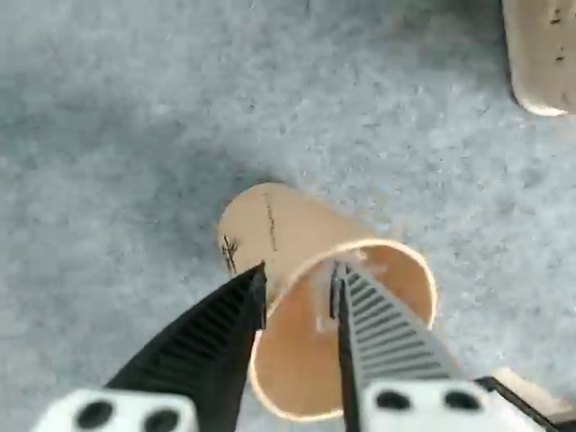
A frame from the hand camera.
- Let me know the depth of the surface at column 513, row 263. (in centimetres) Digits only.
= 22.4
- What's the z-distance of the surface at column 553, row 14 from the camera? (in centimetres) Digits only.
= 14.7
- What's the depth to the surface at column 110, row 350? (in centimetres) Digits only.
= 26.2
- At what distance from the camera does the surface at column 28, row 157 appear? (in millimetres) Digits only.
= 218
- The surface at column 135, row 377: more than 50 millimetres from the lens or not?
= Yes
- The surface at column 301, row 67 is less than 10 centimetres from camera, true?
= No
